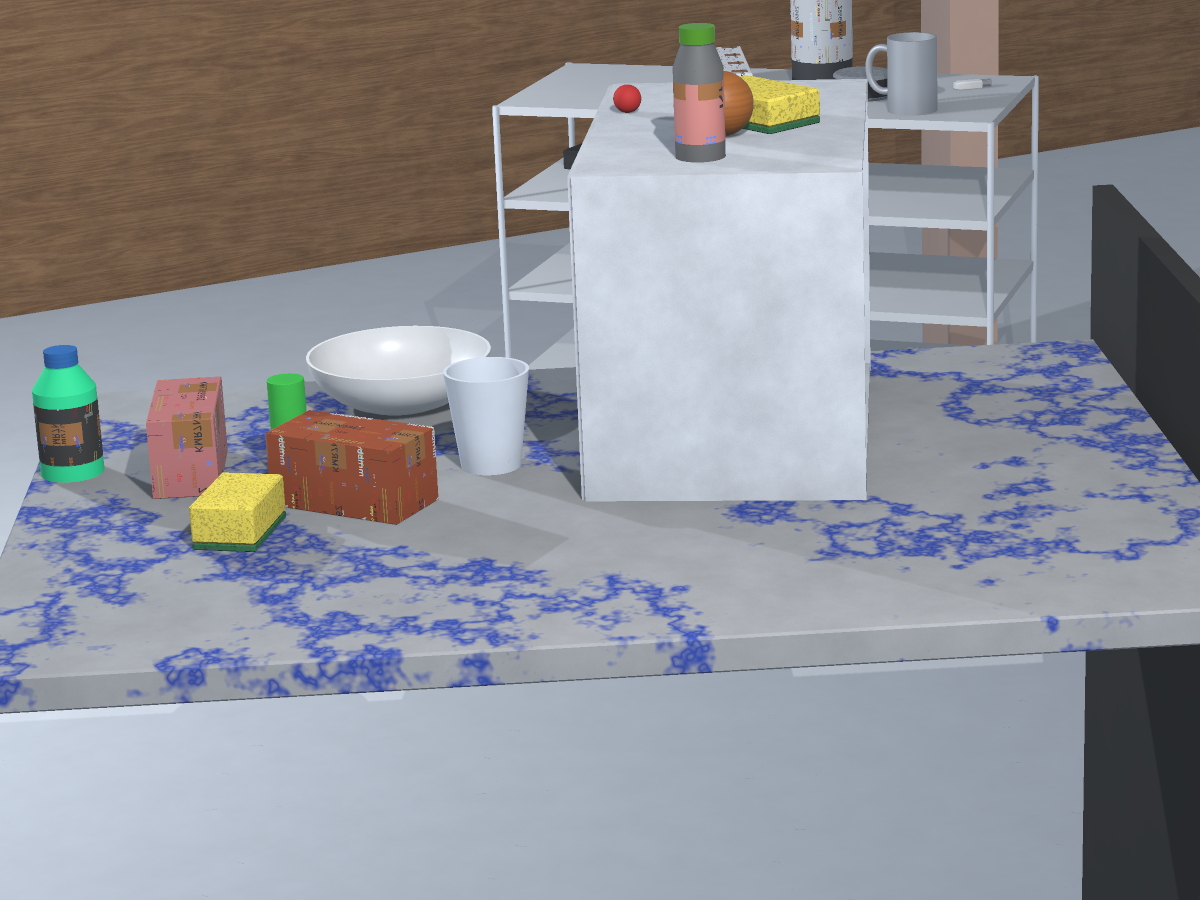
Operator: Find the depth of the ball located at (627,98).
(A) 16.0 feet
(B) 8.5 feet
Robot: B
Operator: Can you tell how far the bowl located at (392,360) is from the camera?
(A) 18.5 feet
(B) 37.1 feet
(C) 74.2 feet
(D) 9.3 feet
Robot: D
Operator: What's the range from the camera to the box located at (186,436)?
(A) 27.0 feet
(B) 18.2 feet
(C) 8.3 feet
(D) 12.3 feet
Robot: C
Operator: Work out how far pixel (902,834) is from the camera's viewpoint.
(A) 28.8 feet
(B) 11.3 feet
(C) 18.1 feet
Robot: B
Operator: Need depth of pixel (209,427) from the camera.
(A) 11.6 feet
(B) 8.2 feet
Robot: B
Operator: Checking: how far is the bottle located at (698,96) from my camera right now?
(A) 7.9 feet
(B) 11.2 feet
(C) 22.6 feet
(D) 15.9 feet
Robot: A
Operator: Does the gap between the lens and pixel (578,270) exceed 3.6 feet?
(A) No
(B) Yes
Robot: B
